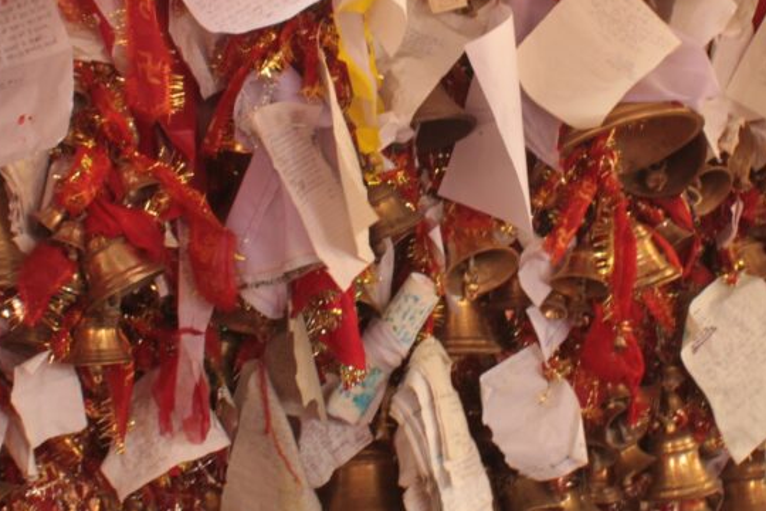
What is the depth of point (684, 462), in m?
2.668
